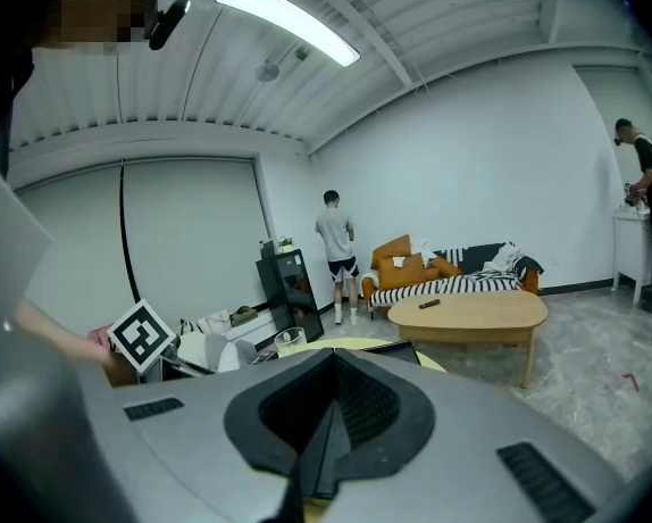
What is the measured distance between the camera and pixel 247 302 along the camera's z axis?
2.077 metres

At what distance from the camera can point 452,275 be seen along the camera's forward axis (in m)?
1.573

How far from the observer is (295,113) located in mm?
1908

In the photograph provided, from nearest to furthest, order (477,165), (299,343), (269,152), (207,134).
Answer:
(299,343)
(477,165)
(207,134)
(269,152)

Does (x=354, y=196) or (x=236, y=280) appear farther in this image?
(x=354, y=196)

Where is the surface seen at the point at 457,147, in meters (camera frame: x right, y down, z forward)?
(1.456, -1.292, 1.420)

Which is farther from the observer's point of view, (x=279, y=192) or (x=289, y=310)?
(x=279, y=192)

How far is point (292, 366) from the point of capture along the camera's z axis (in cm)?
8.5

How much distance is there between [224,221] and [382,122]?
248.3 centimetres

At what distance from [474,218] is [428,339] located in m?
1.520

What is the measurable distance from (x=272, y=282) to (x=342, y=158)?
7.055ft

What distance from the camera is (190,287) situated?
1657 millimetres

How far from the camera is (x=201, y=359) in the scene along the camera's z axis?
1.263 metres

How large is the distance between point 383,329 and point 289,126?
3.019 m

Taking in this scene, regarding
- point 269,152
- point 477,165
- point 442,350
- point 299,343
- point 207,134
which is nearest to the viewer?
point 299,343

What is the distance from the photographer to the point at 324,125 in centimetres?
230.2

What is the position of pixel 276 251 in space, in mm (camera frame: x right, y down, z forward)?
(-531, -104, 1811)

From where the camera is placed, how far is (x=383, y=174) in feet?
6.951

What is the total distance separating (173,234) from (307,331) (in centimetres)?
188.1

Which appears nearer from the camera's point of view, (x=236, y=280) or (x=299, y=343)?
(x=299, y=343)

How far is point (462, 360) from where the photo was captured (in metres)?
0.932

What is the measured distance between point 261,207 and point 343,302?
2.015 metres

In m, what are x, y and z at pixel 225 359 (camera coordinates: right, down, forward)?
(-0.894, 0.863, 1.278)
